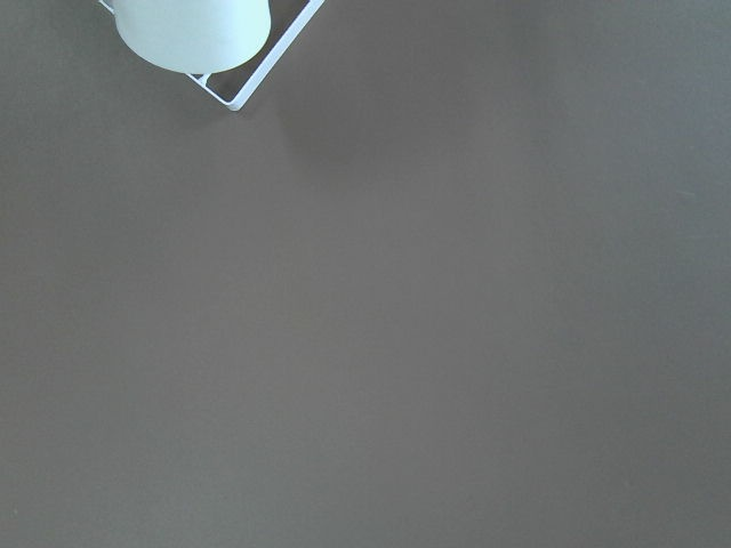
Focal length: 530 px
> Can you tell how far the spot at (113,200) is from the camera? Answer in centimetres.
~35 centimetres
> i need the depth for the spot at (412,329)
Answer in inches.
~13 inches
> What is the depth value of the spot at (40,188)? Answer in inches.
~14 inches
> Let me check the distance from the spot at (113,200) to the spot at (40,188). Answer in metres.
~0.05 metres
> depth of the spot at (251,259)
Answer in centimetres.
~35 centimetres
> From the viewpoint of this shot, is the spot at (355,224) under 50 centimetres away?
yes
